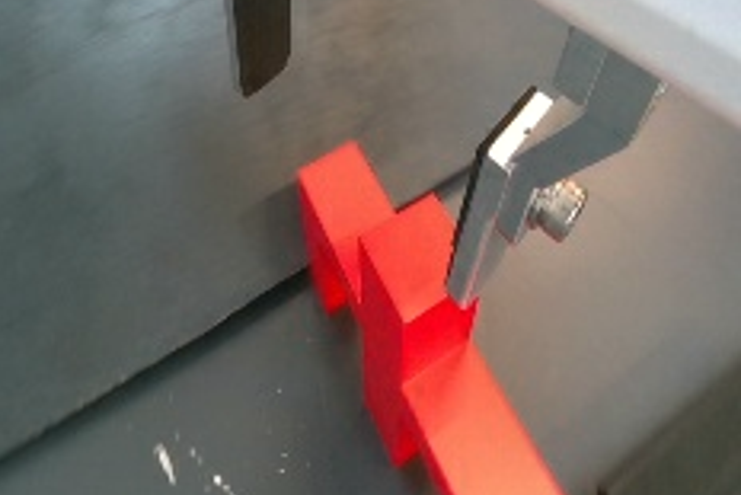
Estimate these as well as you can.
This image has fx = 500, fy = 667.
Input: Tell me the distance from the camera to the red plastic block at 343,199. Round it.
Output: 0.22 metres
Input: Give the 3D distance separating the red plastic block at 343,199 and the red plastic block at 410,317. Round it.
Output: 0.08 metres
